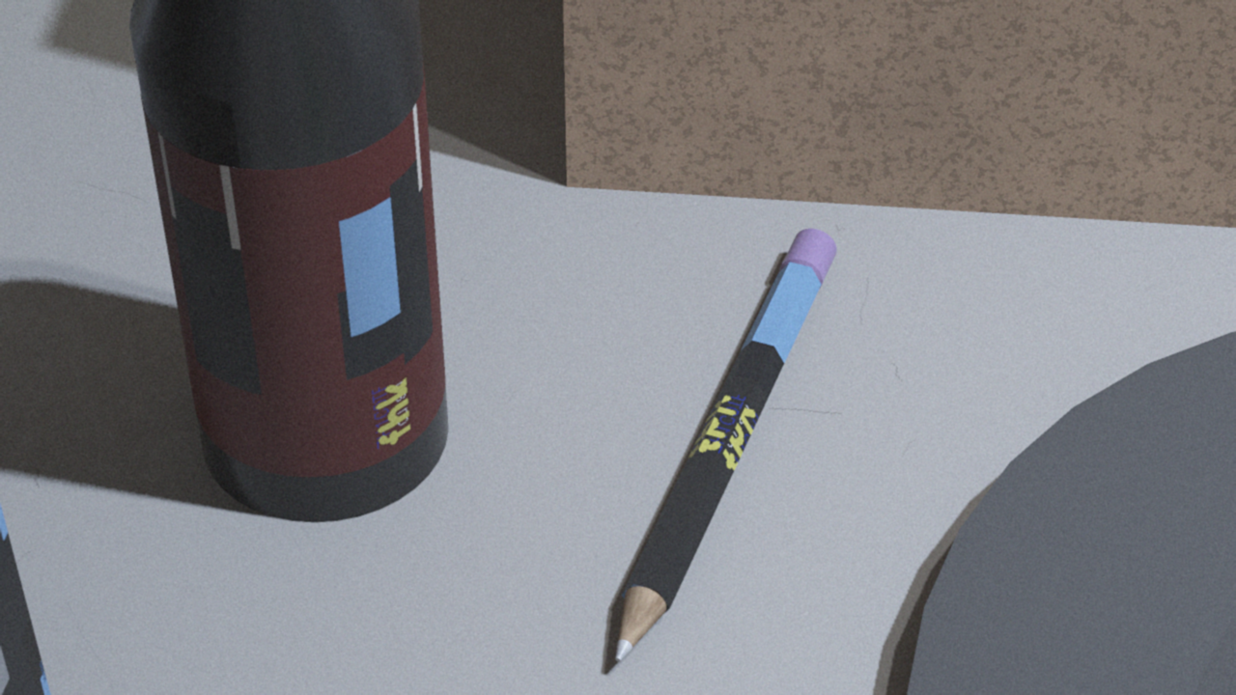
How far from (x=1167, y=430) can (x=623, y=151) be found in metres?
0.156

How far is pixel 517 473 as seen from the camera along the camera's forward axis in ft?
1.819

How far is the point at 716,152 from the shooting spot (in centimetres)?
61.3

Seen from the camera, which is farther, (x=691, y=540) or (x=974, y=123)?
(x=974, y=123)

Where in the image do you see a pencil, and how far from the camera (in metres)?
(723,438), 0.548 metres

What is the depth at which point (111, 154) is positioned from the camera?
0.635 meters

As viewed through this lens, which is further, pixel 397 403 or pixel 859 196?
pixel 859 196

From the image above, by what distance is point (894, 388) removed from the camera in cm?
57.4

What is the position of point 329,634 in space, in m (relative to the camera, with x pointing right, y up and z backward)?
(-0.061, -0.061, -0.521)

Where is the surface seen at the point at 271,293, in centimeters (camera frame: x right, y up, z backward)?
(-7.0, 1.1, -49.5)

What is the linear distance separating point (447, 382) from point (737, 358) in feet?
0.224

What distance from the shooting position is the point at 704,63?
59.4 cm

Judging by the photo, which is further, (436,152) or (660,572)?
(436,152)

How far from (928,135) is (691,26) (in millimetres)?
66

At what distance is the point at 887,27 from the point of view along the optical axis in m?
0.581

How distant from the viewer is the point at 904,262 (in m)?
0.605

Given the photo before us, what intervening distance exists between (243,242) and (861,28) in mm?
172

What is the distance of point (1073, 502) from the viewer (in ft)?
1.740
